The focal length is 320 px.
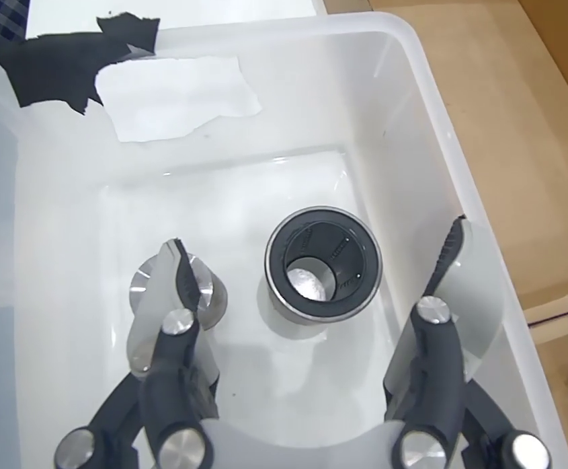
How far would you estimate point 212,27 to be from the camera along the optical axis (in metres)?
0.139

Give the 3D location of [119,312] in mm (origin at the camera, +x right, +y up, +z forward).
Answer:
(-99, -47, 199)

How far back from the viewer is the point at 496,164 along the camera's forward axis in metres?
0.230

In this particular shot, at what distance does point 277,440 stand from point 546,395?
0.139 meters

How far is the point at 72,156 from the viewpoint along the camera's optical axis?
0.633 ft

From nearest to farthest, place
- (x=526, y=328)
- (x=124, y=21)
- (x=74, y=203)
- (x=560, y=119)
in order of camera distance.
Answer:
(x=526, y=328) → (x=124, y=21) → (x=74, y=203) → (x=560, y=119)

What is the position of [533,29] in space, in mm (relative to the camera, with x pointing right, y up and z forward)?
(240, 200, 275)

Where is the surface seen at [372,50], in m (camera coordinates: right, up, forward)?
(0.042, 0.091, 0.154)

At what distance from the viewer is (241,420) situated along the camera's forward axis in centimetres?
18.2

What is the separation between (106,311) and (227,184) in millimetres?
107

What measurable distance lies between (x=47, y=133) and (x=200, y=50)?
91 mm

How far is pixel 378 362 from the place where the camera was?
192 millimetres

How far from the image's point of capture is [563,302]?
13.6cm

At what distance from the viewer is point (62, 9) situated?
0.887ft

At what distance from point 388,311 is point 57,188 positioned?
21.8cm

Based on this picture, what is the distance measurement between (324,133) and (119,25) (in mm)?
127

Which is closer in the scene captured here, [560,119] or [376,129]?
[376,129]

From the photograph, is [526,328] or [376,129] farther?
[376,129]

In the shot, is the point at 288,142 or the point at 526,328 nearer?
the point at 526,328

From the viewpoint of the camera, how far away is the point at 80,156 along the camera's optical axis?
0.195 m

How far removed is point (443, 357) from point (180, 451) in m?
0.059

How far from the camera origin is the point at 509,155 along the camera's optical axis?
232mm

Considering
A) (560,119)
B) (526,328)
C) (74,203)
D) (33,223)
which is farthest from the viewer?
(560,119)
